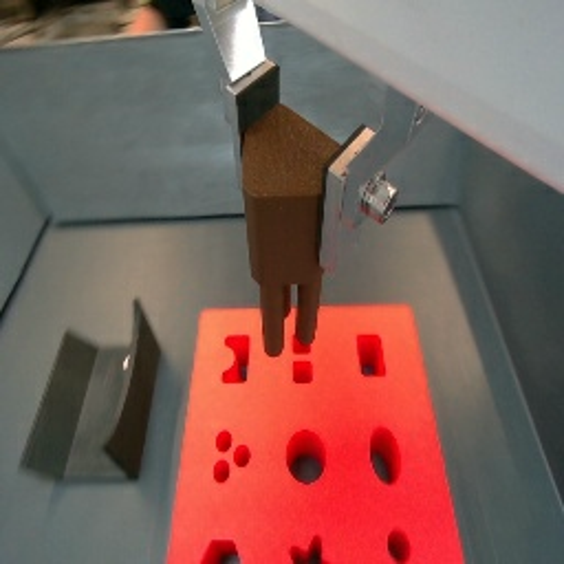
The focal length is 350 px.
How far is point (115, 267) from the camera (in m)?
0.492
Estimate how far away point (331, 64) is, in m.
0.496
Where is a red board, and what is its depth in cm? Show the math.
Location: (329, 452)
Edges: (186, 435), (437, 435)
Size in pixels = 437 - 186 = 251 px
Real size ~ 22.6 cm
Distance = focal length * real size / size in pixels = 350 * 22.6 / 251 = 31.5 cm
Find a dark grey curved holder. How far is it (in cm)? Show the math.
Location: (93, 415)
Edges: (49, 381), (151, 399)
Size in pixels = sqrt((151 - 49)**2 + (399 - 381)**2) = 104 px
Real size ~ 11.0 cm
Distance = focal length * real size / size in pixels = 350 * 11.0 / 104 = 37.0 cm
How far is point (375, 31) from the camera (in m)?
0.074
